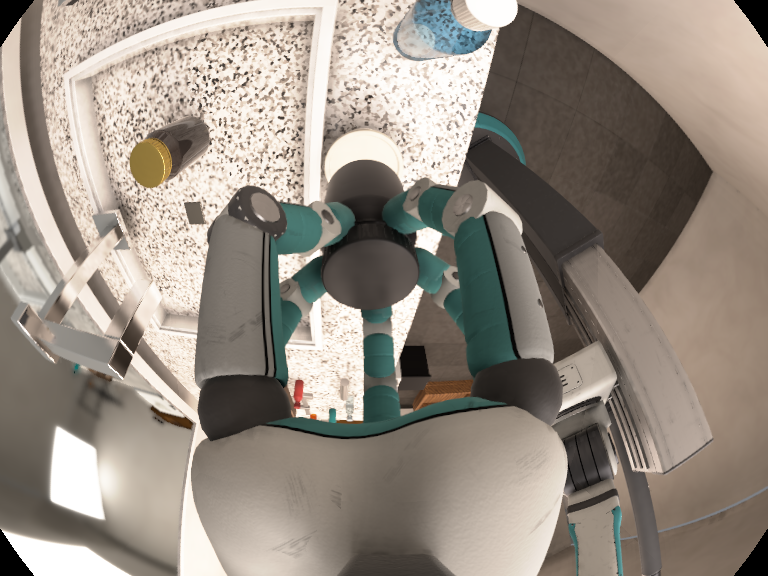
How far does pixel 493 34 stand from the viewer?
0.713 feet

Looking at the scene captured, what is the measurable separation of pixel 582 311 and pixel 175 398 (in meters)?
1.429

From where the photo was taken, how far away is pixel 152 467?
0.605 meters

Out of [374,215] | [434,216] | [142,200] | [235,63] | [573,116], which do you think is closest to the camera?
[434,216]

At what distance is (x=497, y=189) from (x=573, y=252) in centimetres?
33.4

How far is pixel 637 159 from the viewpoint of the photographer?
1.093m

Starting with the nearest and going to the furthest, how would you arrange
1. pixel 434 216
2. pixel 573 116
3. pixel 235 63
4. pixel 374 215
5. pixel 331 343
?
pixel 434 216 → pixel 374 215 → pixel 235 63 → pixel 331 343 → pixel 573 116

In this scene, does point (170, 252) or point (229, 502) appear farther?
point (170, 252)

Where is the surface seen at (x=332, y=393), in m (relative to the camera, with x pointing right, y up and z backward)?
(-0.172, -0.353, -0.856)

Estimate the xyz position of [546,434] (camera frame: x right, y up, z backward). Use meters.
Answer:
(0.025, -0.022, -0.032)

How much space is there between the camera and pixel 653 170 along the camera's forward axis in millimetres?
1125

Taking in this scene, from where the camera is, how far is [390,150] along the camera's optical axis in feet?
0.947

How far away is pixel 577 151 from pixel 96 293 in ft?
7.295

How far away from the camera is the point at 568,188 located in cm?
129.2

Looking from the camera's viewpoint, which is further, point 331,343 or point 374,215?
point 331,343

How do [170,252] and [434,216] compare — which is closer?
[434,216]

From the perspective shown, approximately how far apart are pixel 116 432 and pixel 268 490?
103.6cm

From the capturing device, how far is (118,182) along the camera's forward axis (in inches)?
11.51

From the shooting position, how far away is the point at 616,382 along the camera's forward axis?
0.338 m

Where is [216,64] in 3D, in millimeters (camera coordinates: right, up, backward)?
(-214, 286, -218)

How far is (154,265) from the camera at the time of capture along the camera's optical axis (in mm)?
430

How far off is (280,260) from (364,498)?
0.469m

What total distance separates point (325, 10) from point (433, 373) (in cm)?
285.1
